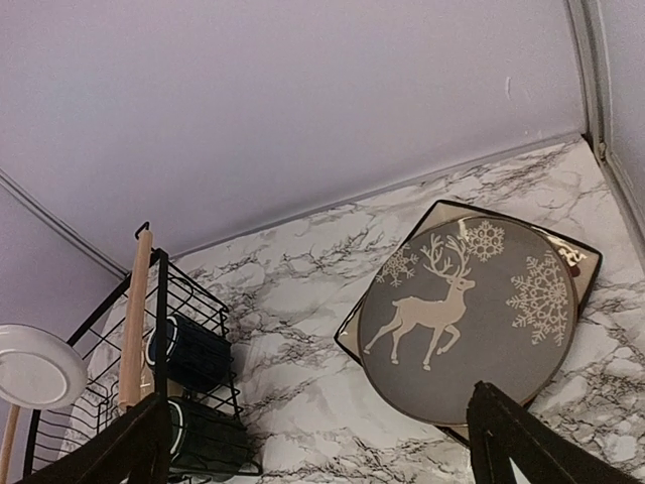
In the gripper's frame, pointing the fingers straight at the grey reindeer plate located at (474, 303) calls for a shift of 0.151 m to the right and 0.098 m down.
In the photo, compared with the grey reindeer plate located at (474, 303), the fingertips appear lower.
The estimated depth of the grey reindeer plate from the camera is 0.302 m.
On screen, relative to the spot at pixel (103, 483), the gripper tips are higher.
